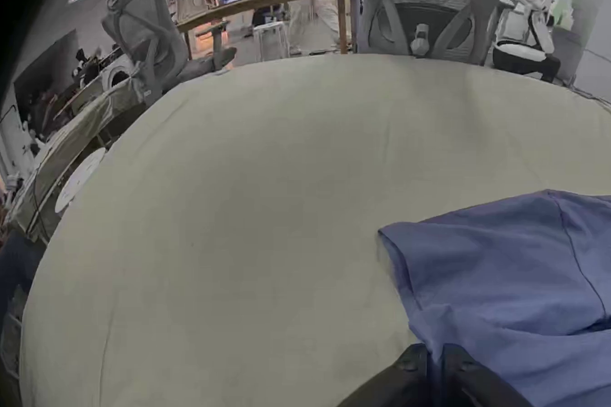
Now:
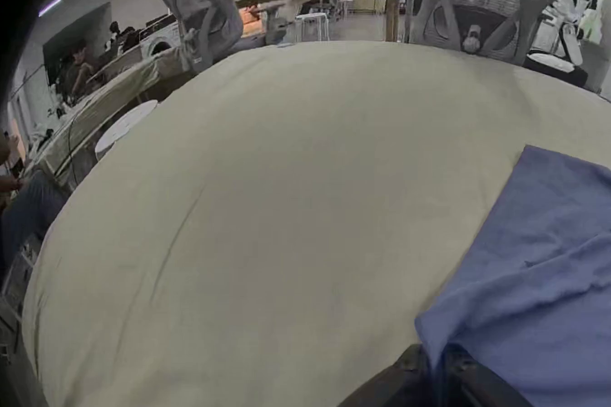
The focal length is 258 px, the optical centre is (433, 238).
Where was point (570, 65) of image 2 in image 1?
[542, 54]
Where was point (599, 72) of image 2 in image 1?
[573, 59]
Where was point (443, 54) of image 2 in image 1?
[386, 63]
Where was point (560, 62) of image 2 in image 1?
[531, 52]
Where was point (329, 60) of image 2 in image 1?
[254, 91]
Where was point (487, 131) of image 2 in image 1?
[410, 178]
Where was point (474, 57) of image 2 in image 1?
[423, 62]
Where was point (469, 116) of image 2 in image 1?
[391, 155]
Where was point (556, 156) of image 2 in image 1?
[500, 208]
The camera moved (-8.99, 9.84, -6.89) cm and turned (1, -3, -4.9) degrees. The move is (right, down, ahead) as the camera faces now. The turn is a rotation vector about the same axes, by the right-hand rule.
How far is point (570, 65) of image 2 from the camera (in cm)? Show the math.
Match in image 1: (542, 54)
Lens distortion: too large to triangulate
Depth by eye ~ 212.6 cm
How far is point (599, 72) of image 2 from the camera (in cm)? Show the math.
Match in image 1: (573, 59)
Lens distortion: too large to triangulate
Depth by eye ~ 226.1 cm
